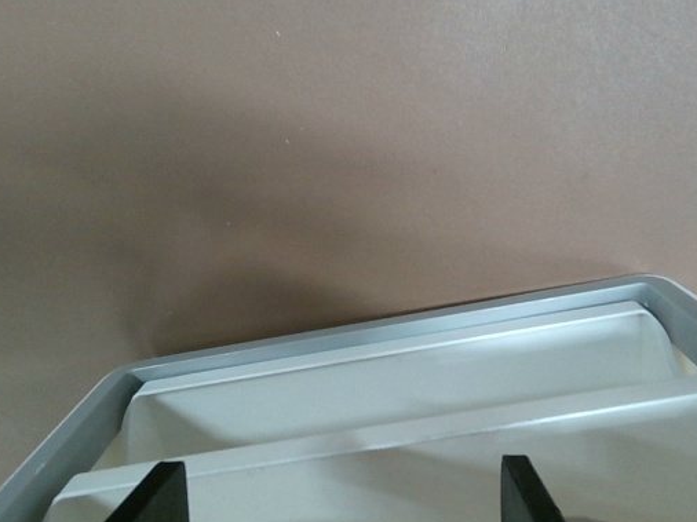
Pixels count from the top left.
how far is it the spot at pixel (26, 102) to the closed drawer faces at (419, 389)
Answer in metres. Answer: 0.223 m
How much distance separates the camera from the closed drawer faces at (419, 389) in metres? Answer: 0.253 m
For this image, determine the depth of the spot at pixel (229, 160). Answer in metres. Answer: 0.252 m
